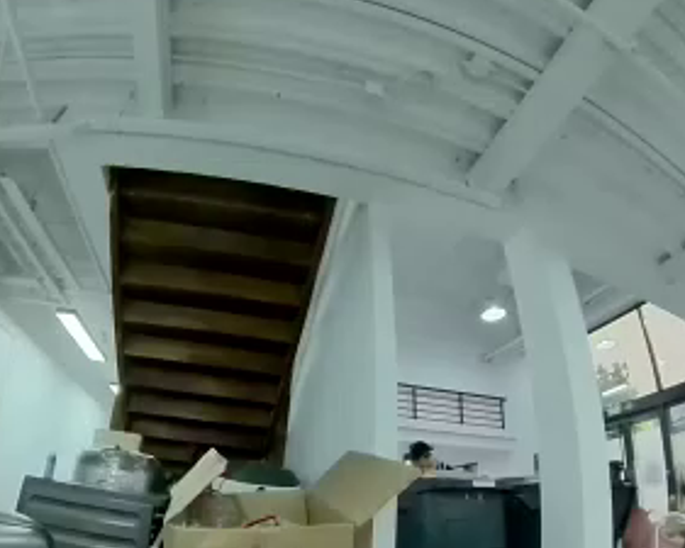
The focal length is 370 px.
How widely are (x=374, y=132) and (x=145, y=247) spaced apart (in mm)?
1410

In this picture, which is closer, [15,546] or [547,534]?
[15,546]

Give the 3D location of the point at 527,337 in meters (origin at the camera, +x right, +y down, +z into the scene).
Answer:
(0.954, 0.282, 1.850)

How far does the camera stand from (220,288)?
219.0 cm

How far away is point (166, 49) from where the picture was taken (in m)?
1.429

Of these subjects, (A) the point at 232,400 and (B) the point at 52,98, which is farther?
(A) the point at 232,400

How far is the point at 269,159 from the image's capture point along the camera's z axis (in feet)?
5.708

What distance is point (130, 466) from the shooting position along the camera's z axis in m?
1.654

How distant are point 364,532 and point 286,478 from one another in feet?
2.231

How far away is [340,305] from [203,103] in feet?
4.234

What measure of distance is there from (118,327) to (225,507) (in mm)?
1551

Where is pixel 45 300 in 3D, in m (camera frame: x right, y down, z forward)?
(-2.490, 0.088, 2.540)

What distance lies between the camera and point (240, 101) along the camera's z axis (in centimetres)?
176.8

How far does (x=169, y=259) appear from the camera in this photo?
213.0 cm

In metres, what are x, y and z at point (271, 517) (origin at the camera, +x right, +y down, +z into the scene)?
(-0.184, 0.692, 0.889)

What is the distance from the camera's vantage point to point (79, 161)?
160.5 cm

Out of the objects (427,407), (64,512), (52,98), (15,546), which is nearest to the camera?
(15,546)

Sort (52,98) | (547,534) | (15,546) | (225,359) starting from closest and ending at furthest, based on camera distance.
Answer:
(15,546)
(547,534)
(52,98)
(225,359)

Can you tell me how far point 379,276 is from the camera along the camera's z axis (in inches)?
68.70

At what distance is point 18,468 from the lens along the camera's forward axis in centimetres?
237.2

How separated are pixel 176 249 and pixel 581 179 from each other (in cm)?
237.0

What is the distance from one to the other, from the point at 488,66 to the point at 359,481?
1.786 m

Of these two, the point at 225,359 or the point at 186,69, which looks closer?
the point at 186,69
